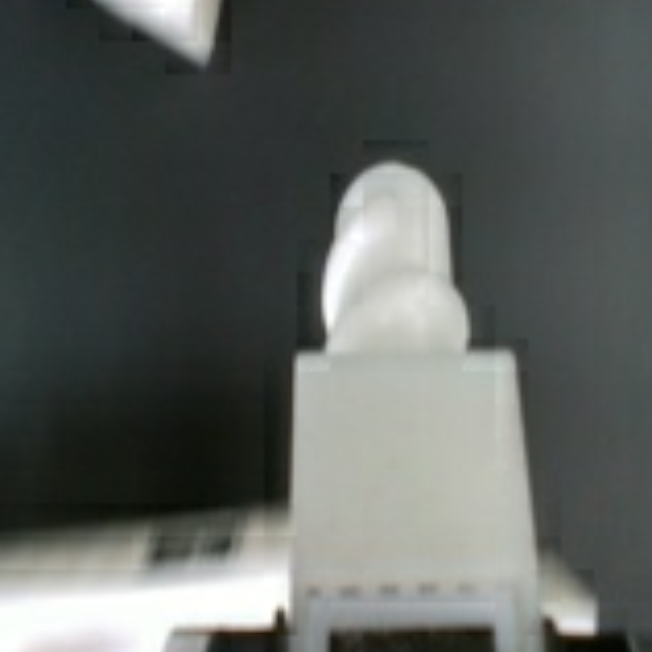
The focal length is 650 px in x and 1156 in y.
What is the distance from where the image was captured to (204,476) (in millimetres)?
187

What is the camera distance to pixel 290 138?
18.5cm

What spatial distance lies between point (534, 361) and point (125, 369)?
0.12 meters

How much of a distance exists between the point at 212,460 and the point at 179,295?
2.8cm

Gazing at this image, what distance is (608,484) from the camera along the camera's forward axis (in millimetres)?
193

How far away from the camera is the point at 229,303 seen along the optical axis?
18.6 cm

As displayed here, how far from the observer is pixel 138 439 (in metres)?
0.19

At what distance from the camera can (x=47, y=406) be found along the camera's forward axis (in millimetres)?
185

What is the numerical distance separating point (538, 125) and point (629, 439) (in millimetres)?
61

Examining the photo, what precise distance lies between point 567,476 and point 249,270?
0.10 meters

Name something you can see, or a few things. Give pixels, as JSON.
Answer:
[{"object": "leg", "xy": [398, 253]}]

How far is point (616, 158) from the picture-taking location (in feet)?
0.62

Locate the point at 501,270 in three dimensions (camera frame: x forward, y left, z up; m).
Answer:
(0.189, -0.052, 0.009)

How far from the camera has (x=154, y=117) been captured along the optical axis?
0.603ft

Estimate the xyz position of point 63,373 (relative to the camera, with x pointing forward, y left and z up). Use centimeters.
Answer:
(18.5, 7.2, -0.7)
